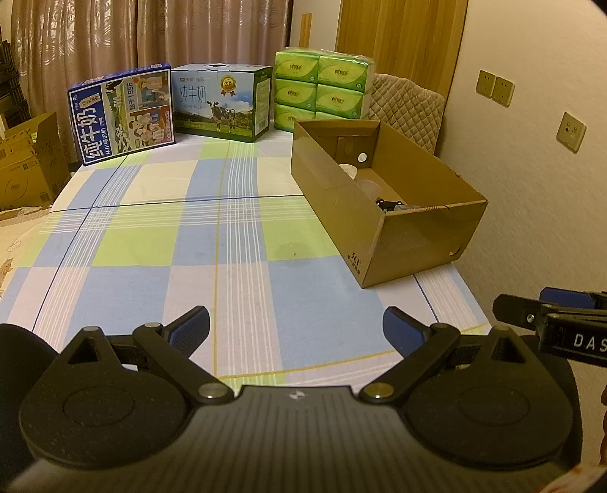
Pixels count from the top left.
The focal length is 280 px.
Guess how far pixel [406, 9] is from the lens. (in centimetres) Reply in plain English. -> The camera sees pixel [406, 9] at a depth of 65.9 centimetres.
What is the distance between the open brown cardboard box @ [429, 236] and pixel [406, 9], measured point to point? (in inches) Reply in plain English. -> The actual distance between the open brown cardboard box @ [429, 236] and pixel [406, 9] is close to 33.4 inches.
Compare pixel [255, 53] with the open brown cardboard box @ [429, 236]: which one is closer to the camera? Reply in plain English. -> In the depth comparison of pixel [255, 53] and the open brown cardboard box @ [429, 236], the closer one is the open brown cardboard box @ [429, 236].
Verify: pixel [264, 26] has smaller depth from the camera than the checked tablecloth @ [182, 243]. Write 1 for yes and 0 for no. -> 0
